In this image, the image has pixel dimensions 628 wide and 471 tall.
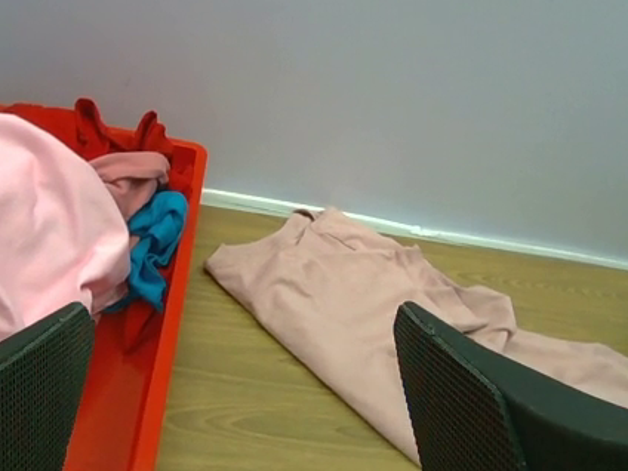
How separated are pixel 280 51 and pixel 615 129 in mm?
433

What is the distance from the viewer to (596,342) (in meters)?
0.731

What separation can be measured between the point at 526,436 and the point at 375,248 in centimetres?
65.3

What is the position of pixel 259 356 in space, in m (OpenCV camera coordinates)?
(-0.054, 0.119, 0.570)

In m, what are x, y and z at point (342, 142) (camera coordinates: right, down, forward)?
(0.035, -0.116, 0.736)

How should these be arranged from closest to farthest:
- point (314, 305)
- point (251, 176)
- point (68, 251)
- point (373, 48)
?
point (68, 251) < point (314, 305) < point (373, 48) < point (251, 176)

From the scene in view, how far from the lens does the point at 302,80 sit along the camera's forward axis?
2.227 ft

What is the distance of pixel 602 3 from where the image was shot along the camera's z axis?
653 millimetres

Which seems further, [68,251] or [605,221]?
[605,221]

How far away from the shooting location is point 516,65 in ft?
2.263

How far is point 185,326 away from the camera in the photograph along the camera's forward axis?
0.572 metres

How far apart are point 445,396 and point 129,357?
0.461 metres

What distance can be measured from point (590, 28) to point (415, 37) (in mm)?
194

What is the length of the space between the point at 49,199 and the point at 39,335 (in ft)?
1.224

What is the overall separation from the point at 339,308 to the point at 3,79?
0.465 meters

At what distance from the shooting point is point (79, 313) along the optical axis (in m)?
0.138

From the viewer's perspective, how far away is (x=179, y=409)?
0.498m

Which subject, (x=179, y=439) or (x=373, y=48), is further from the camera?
(x=373, y=48)

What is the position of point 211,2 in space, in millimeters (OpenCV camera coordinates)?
(-110, -248, 612)

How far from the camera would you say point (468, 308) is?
667 mm

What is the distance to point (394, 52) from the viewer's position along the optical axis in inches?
26.25

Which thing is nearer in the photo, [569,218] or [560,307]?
[560,307]

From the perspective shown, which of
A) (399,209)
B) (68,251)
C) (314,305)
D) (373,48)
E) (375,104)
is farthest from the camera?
(399,209)
